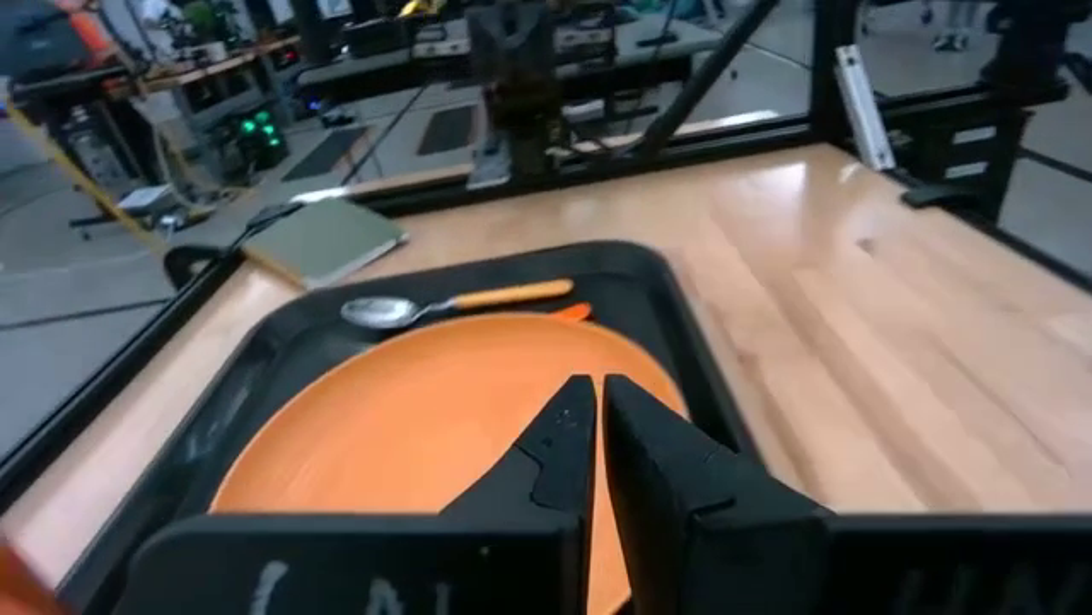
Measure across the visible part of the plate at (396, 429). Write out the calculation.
Actual size ≈ 23.9 cm
Opposite edges: (211, 506), (628, 340)
Apparent size = √((628 − 211)² + (506 − 340)²) = 449 px
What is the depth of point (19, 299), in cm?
316.1
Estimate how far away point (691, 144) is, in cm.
67.4
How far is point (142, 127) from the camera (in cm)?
413.1
